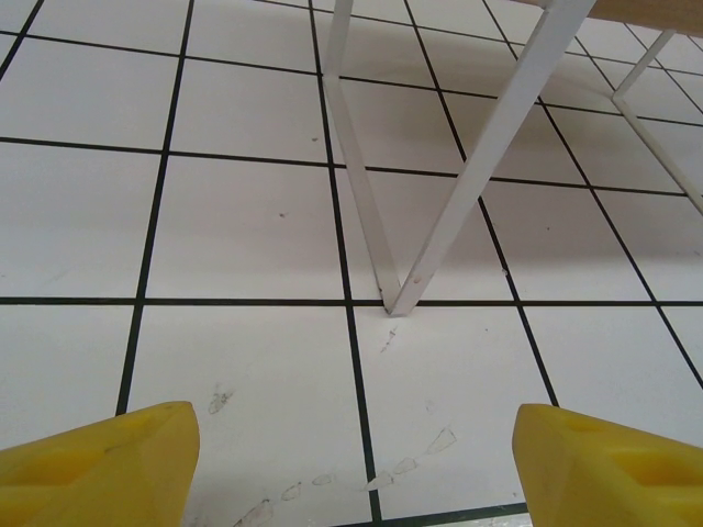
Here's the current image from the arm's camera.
The scene depth at the wooden shelf at pixel (x=490, y=154) is 5.5 inches.
Seen from the camera, point (x=275, y=457) lies at a depth of 6.9 inches.
Of point (x=165, y=246) and the shelf leg at pixel (x=363, y=209), the camera is closer to point (x=165, y=246).
The real-world distance between the wooden shelf at pixel (x=490, y=154) and the shelf leg at pixel (x=363, y=209) is approximately 5.0 inches.
The straight-line distance between point (x=634, y=473) and point (x=165, y=246) is 8.2 inches.
